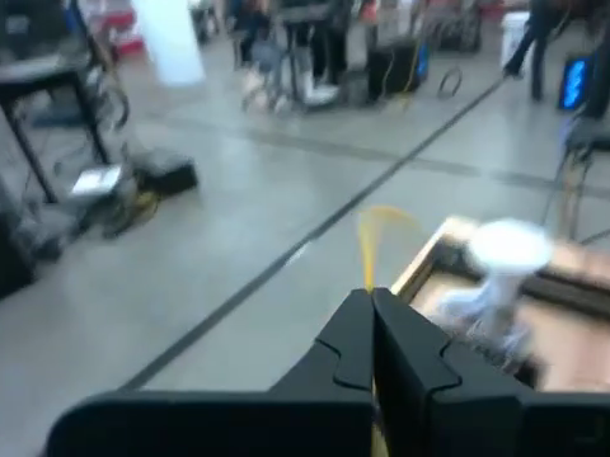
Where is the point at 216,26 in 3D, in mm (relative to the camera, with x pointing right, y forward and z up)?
(-1333, 6378, 3086)

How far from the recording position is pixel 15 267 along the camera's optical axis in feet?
7.75

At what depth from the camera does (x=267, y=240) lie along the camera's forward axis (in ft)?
8.23

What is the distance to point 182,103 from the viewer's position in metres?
5.34

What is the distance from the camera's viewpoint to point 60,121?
321.6cm

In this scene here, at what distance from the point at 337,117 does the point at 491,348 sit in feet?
13.24

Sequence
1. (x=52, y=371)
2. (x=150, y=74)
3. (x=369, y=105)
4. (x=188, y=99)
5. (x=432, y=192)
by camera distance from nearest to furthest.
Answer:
(x=52, y=371)
(x=432, y=192)
(x=369, y=105)
(x=188, y=99)
(x=150, y=74)

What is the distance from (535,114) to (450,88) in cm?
126.3

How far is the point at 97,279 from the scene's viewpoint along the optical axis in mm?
2394

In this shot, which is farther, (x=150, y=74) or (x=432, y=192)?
(x=150, y=74)

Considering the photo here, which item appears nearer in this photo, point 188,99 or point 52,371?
point 52,371

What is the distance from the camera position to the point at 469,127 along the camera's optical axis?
372.6 centimetres

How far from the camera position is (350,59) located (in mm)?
5018

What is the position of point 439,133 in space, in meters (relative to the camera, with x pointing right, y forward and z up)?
(1.225, 3.681, 0.863)

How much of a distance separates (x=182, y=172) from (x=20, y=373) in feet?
5.64

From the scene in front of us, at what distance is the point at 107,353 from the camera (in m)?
1.88

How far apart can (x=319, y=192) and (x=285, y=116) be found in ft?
6.25

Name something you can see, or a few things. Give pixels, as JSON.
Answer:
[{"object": "yellow rubber band", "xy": [369, 265]}]
